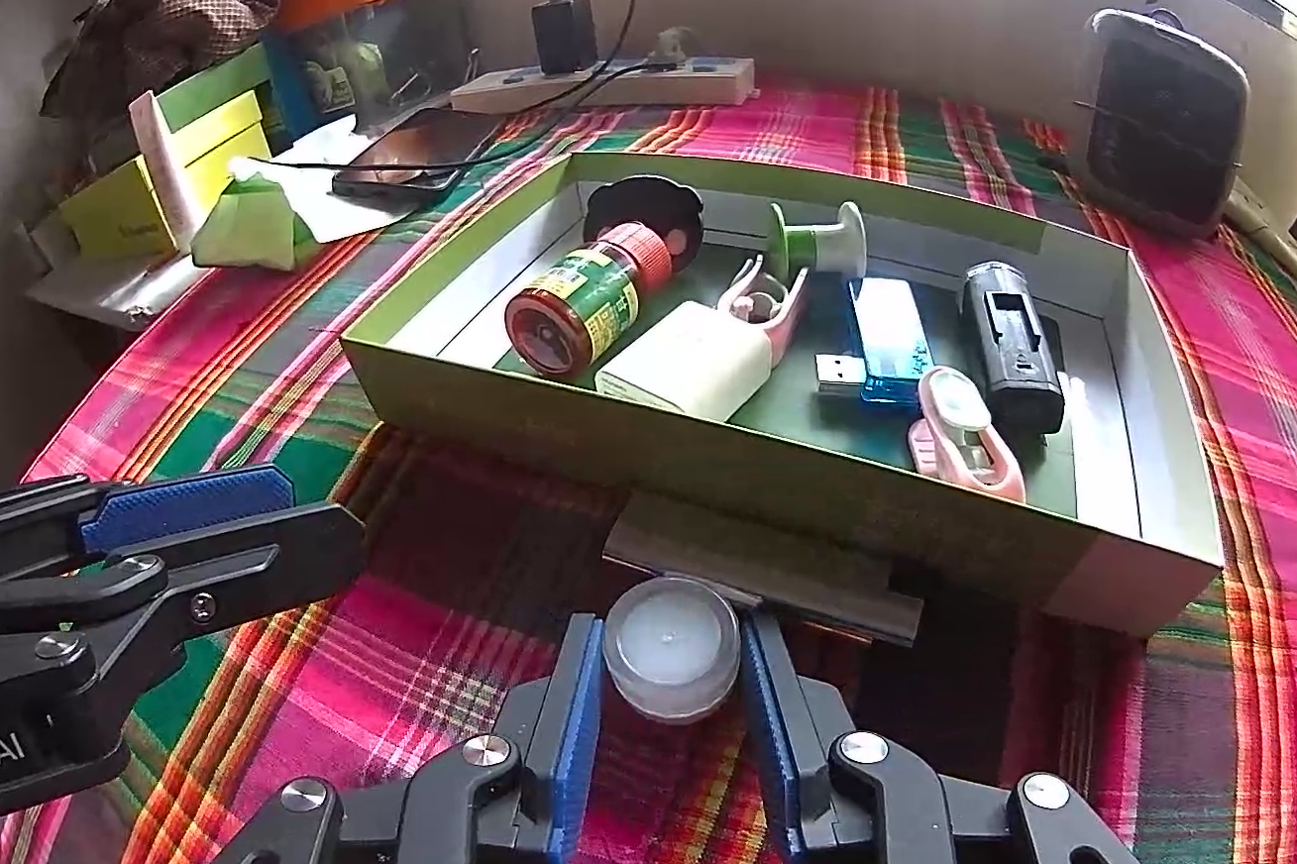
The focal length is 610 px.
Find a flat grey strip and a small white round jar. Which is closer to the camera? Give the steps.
Flat grey strip: pixel (758, 560), depth ≈ 13.4 cm
Small white round jar: pixel (670, 659), depth ≈ 11.3 cm
Compare the depths: 11.3 < 13.4
Closer: small white round jar
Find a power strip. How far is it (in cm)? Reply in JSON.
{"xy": [599, 82], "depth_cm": 37.8}
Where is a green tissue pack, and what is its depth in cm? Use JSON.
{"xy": [254, 227], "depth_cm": 26.1}
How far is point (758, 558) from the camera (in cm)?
13.4
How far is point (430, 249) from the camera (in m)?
0.27
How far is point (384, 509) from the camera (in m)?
0.17
